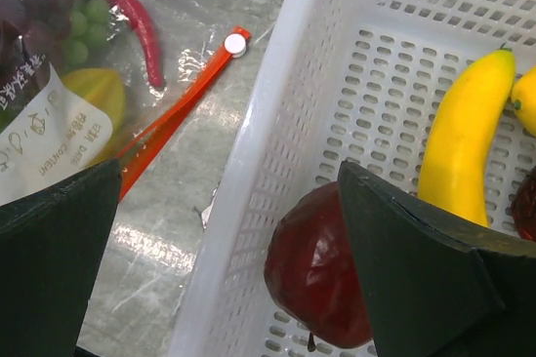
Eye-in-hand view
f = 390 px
If the yellow plastic banana is pushed straight away from the dark red apple, which way does the yellow plastic banana slide in the image, left or right?
right
In a pixel editor, which arrow, left or right, would you hold to drag a marker placed on the dark red apple over to the yellow plastic banana?
right
If the picture were flipped upside down, would the dark red apple be above the yellow plastic banana?
yes
